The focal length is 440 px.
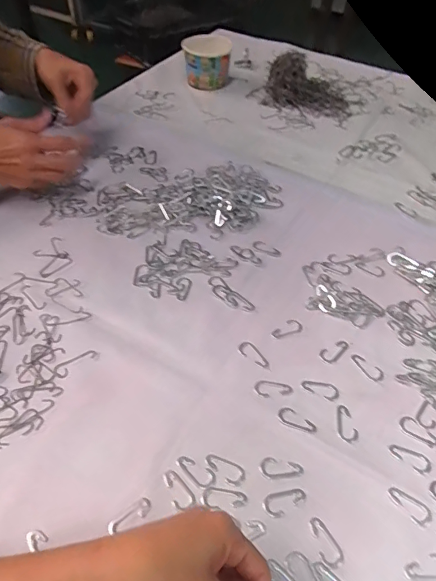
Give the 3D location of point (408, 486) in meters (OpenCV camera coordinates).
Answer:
(0.165, 0.170, 0.386)

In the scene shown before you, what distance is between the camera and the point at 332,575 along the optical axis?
1.119ft

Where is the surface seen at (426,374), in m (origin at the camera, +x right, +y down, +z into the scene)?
(0.214, 0.087, 0.458)

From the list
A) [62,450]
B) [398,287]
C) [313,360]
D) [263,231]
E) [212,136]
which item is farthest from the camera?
[212,136]

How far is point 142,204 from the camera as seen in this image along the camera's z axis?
61.5 cm

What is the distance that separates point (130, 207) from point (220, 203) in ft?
0.41

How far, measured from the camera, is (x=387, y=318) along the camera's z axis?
1.655 feet

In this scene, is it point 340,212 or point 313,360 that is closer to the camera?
point 313,360

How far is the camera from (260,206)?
0.62 meters

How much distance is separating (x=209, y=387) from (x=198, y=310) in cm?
9.7

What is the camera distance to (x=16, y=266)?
0.53m

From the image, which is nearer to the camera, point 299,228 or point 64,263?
point 64,263

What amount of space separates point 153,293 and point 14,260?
0.18 metres

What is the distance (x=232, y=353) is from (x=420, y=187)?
0.42 m

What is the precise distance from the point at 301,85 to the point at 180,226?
423 mm

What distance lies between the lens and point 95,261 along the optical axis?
0.55 meters

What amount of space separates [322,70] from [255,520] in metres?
0.88

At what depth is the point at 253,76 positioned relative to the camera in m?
0.90

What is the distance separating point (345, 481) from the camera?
0.39 m

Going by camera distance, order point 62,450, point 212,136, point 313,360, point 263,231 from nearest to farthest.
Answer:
1. point 62,450
2. point 313,360
3. point 263,231
4. point 212,136

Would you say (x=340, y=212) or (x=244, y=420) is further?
(x=340, y=212)

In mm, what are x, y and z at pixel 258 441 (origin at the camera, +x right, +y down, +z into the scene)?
(37, 139, 408)

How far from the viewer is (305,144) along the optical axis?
742 mm
